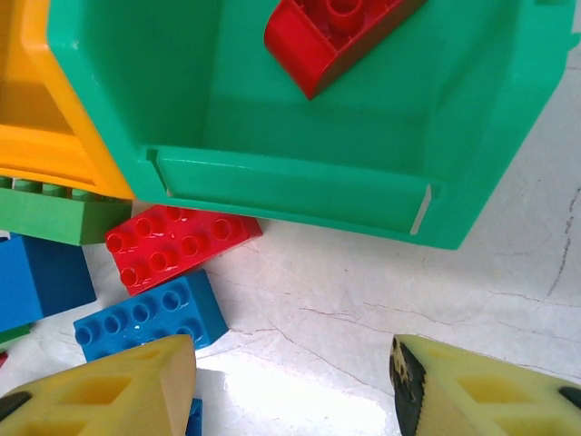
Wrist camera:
<question>Holding the blue lego at (180,306) still, which way must the gripper be shifted, left or right as the camera sees it, to end up at the blue lego at (180,306)?</question>
<answer>left</answer>
<question>Plotting raw top-origin pixel (x, y) centers on a standard y-up chart, which point sits nearer the chart's bottom, the red lego at (318,38) or the red studded plastic brick at (164,241)?</question>
<answer>the red lego</answer>
<question>If detections are sorted by top-left-origin y in ascending order, which comes first, the red lego at (318,38) or the red studded plastic brick at (164,241)?</question>
<answer>the red lego</answer>
<question>If the red lego at (318,38) and the red studded plastic brick at (164,241) were accidentally swapped, on which side of the red lego at (318,38) would the red studded plastic brick at (164,241) then be, left or right?</question>
<answer>right</answer>
<question>If the blue lego at (180,306) were knocked straight sideways toward the closer of the photo's left and right edges, which edge would it head for, right or left?</question>
<answer>left</answer>
